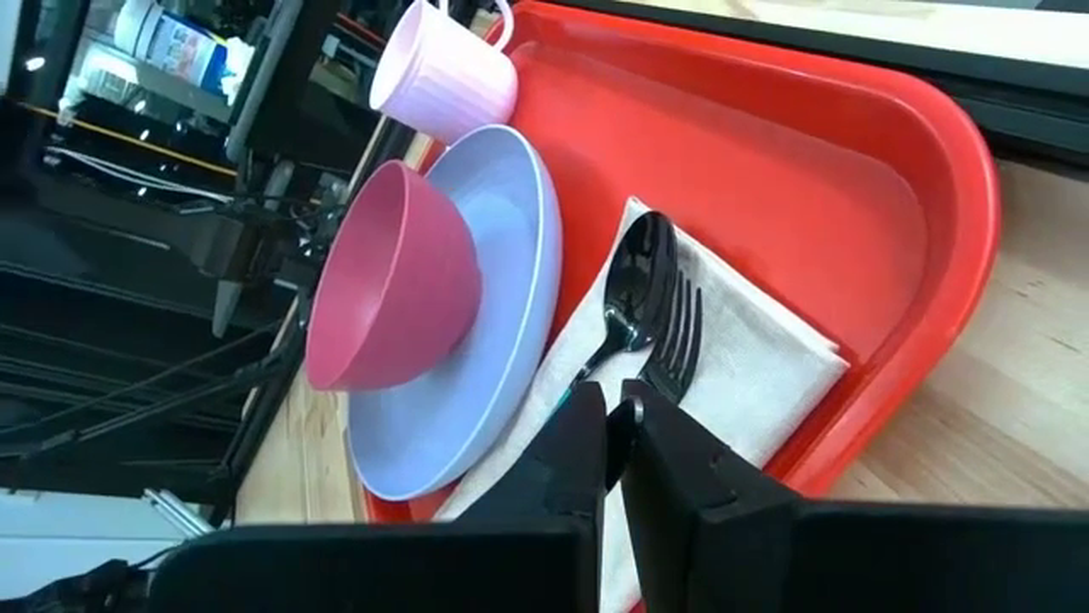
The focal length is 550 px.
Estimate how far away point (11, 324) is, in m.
2.32
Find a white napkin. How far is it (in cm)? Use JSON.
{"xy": [749, 365], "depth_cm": 19.9}
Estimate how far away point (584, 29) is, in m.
0.35
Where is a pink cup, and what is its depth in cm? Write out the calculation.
Pixel: (439, 70)
Endpoints: (375, 72), (516, 72)
Size in the image = 516 - 375 = 141 px
Physical size ≈ 10.8 cm
Distance from the camera = focal length · physical size / size in the image = 550 · 10.8 / 141 = 42.1 cm
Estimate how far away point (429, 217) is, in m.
0.31
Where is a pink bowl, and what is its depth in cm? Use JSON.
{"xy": [388, 281], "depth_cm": 28.5}
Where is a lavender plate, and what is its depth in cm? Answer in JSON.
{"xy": [513, 223], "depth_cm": 37.6}
